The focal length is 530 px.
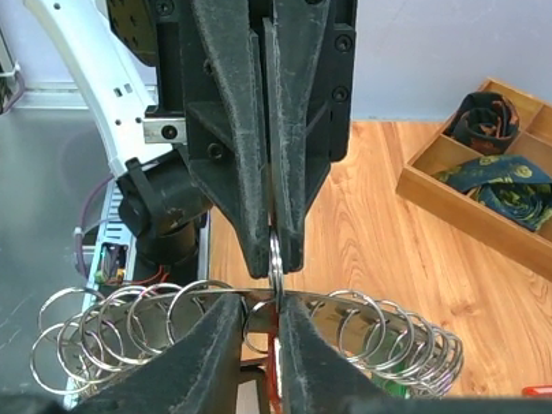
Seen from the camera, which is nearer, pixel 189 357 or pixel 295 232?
pixel 189 357

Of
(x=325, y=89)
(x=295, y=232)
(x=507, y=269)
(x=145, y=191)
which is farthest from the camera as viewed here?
(x=507, y=269)

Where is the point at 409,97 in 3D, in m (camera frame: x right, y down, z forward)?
(0.210, -0.172, 0.846)

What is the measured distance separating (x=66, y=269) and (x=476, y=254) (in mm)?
479

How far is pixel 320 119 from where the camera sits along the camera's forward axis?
18.3 cm

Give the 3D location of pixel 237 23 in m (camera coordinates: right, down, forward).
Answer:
(-0.011, -0.051, 0.153)

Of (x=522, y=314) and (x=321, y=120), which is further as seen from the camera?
(x=522, y=314)

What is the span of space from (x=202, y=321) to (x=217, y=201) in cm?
6.4

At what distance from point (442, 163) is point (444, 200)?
0.075 metres

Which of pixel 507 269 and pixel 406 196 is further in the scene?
pixel 406 196

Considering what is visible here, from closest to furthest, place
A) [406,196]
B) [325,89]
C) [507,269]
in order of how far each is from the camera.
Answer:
[325,89] → [507,269] → [406,196]

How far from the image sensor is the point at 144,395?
77 mm

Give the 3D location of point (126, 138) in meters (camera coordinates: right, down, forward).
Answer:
(-0.134, -0.061, 0.483)

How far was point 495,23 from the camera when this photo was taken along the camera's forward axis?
0.758 metres

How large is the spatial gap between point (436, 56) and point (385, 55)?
0.250ft

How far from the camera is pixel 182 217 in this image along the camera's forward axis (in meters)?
0.505

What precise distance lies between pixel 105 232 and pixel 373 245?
12.53 inches

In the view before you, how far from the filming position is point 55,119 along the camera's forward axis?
2.487ft

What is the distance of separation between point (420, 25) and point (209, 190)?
2.178 feet

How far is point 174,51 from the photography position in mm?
194

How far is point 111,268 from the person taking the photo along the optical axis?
1.948 ft

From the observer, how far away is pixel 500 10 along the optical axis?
0.742m

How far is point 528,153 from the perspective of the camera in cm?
71.0
